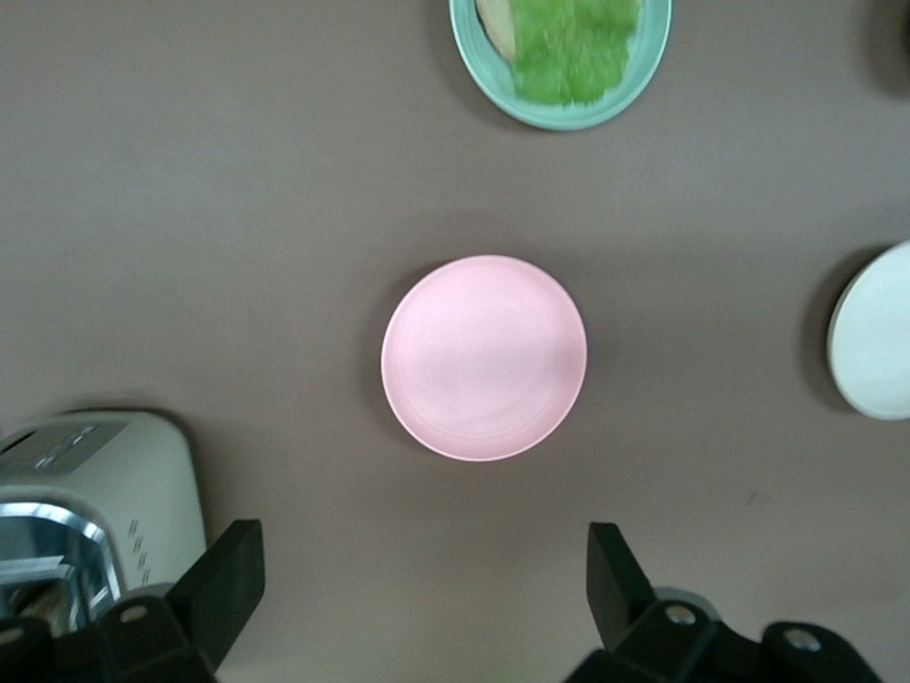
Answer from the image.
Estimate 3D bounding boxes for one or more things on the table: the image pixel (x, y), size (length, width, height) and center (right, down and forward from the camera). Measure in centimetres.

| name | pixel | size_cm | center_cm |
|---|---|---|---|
| pink plate | [484, 357] | [19.5, 19.2, 1.9] | [2.9, 1.8, 53.4] |

